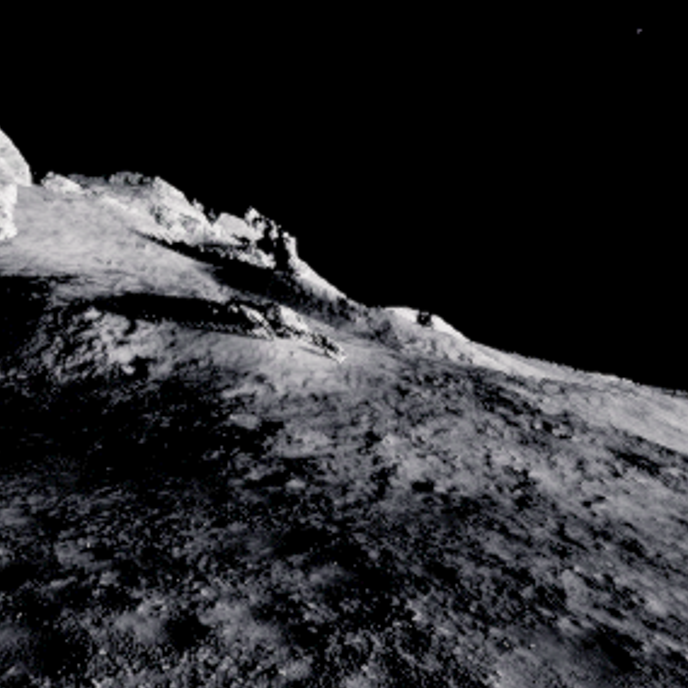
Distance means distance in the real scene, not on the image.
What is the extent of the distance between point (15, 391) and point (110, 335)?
702 cm

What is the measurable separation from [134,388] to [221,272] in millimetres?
49213

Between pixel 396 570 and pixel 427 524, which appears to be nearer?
pixel 396 570

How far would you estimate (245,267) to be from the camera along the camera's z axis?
79.9m

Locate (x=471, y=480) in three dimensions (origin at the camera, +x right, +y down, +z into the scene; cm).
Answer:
(287, 319, 1734)

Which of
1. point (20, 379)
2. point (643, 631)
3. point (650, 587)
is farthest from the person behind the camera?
point (20, 379)

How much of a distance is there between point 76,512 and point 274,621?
4335 mm

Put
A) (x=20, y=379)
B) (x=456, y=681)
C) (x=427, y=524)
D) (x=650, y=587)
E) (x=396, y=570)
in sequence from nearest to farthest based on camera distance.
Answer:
1. (x=456, y=681)
2. (x=396, y=570)
3. (x=650, y=587)
4. (x=427, y=524)
5. (x=20, y=379)

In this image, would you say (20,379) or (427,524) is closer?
(427,524)

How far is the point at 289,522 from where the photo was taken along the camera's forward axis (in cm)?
1104

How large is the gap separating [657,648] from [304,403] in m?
18.2

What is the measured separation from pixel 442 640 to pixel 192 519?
4.59m

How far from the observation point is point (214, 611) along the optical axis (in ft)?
22.4

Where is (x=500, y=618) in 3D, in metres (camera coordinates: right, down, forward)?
(1.64, 2.92, 7.85)

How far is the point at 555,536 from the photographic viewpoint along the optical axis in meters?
12.8

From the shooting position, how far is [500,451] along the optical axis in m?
22.2

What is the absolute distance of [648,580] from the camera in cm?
1072

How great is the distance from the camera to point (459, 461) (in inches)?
776

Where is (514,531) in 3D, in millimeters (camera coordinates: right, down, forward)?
(2837, 3188, 12663)

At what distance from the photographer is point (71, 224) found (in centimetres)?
6609

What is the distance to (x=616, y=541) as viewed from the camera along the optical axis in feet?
43.4

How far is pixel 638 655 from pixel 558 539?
211 inches
